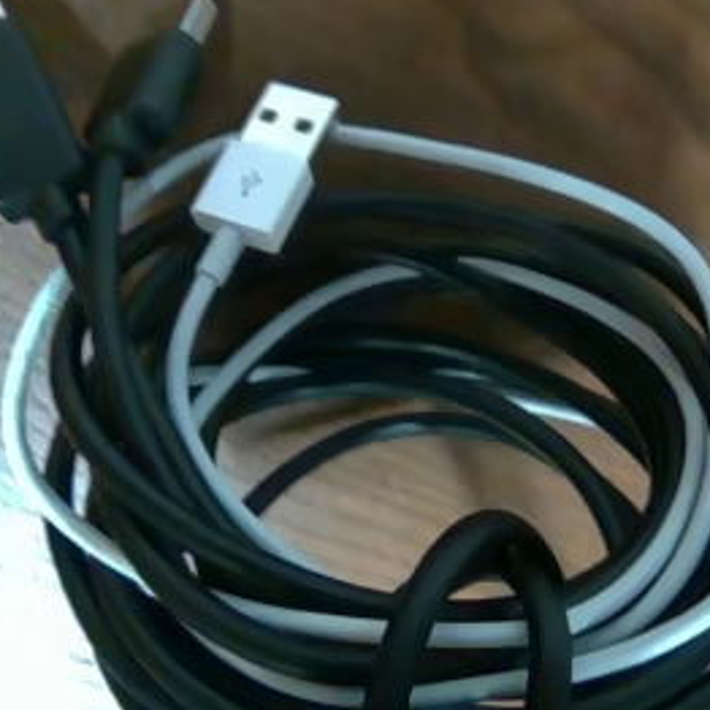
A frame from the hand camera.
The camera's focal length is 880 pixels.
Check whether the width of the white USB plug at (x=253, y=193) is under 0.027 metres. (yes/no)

Yes

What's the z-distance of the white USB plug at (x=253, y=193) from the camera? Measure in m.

About 0.132 metres

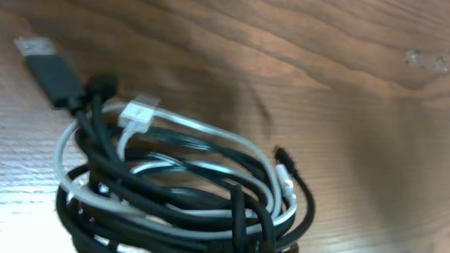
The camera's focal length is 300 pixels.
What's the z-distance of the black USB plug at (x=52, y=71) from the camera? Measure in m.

About 0.138 metres

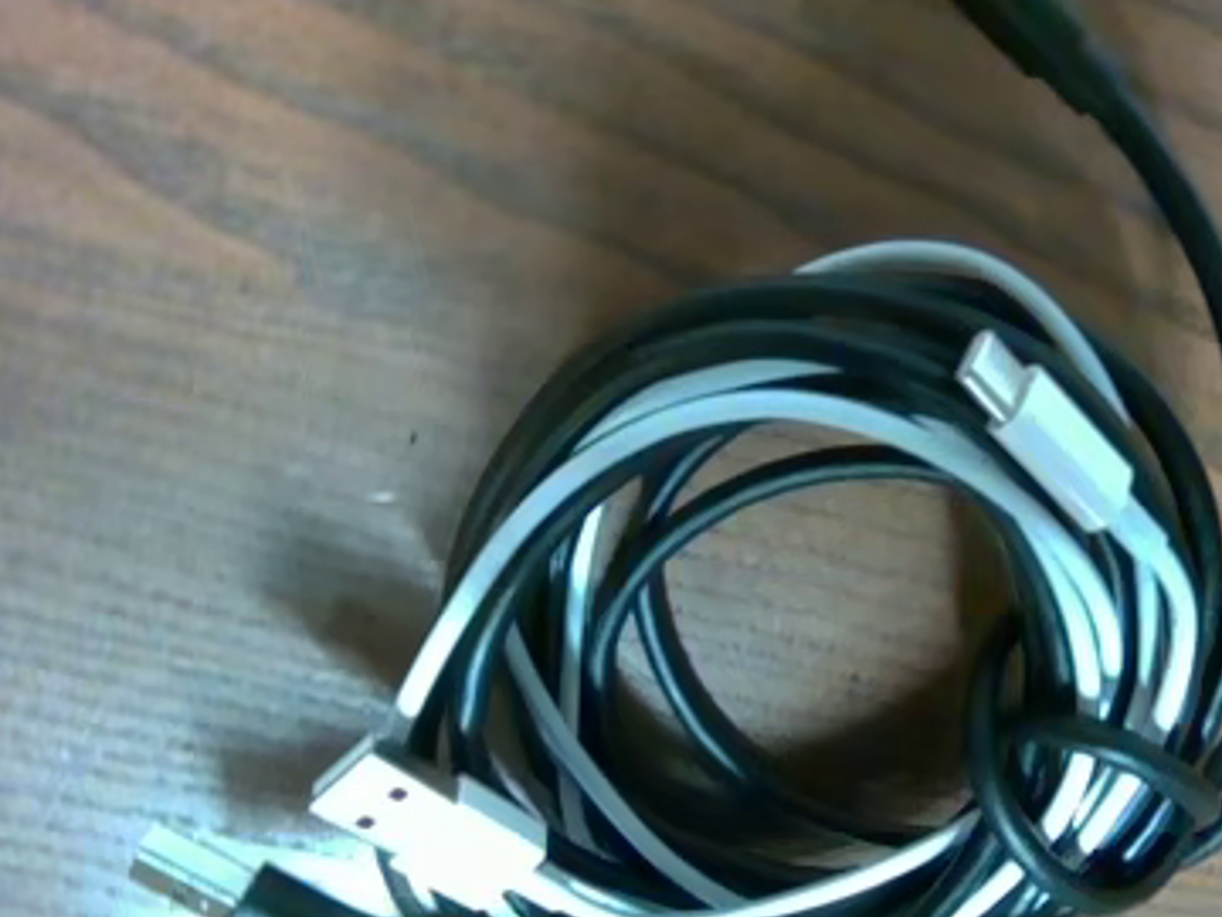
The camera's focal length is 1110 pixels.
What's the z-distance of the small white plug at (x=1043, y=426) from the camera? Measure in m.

About 0.115 metres

